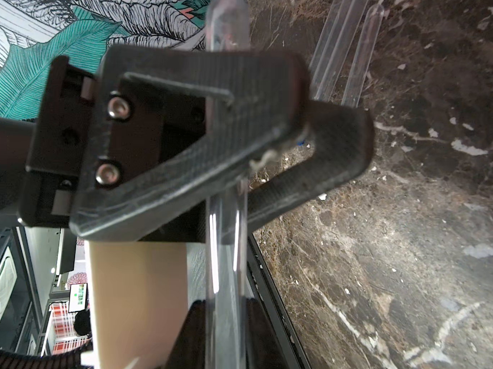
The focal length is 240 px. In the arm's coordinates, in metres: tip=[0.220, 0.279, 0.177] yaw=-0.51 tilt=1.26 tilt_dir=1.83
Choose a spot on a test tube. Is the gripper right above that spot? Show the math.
Test tube: pixel (374, 16)
Spot straight below the gripper: (448, 288)
Gap right in the picture ≈ -0.005 m
Gap up in the picture ≈ 0.217 m
Picture right, in the arm's axes = (cos(yaw), sin(yaw)) = (cos(-0.51), sin(-0.51)) = (0.873, -0.488)
Picture up, in the arm's axes = (-sin(yaw), cos(yaw)) = (0.488, 0.873)
Move = gap right × picture right + gap up × picture up = -0.005 × (0.873, -0.488) + 0.217 × (0.488, 0.873) = (0.102, 0.192) m
Goal = tip + move = (0.220, 0.279) + (0.102, 0.192) = (0.322, 0.471) m
Distance to move = √(0.102² + 0.192²) = 0.217 m
Lined up (within 0.02 m)? 0.217 ≥ 0.02, so no
